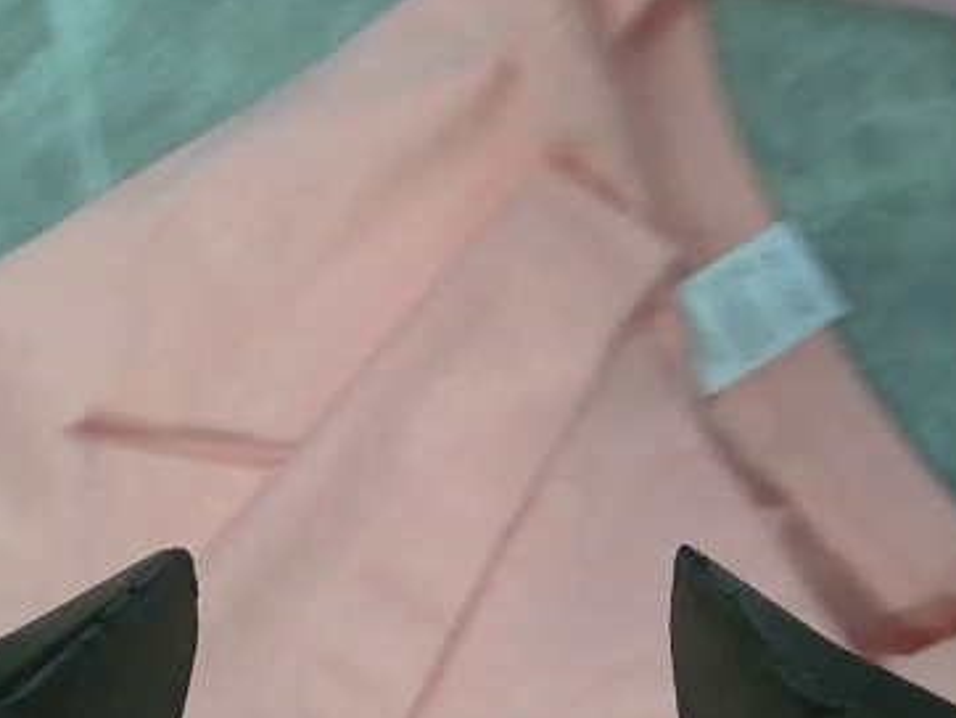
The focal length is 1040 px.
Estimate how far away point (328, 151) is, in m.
0.245
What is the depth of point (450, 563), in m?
0.259
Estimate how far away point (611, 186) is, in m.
0.226
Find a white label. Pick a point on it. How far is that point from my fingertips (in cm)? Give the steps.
Where the fingertips would meet: at (427, 577), depth ≈ 14.9 cm
White label: at (764, 296), depth ≈ 23.4 cm
Forward = object depth - fingertip depth = 23.4 - 14.9 = 8.5 cm
Right of the fingertips ≈ 7.3 cm
Down from the fingertips ≈ -5.3 cm
Total distance = √(forward² + right² + down²) = √(8.5² + 7.3² + (-5.3)²) = 12.4 cm
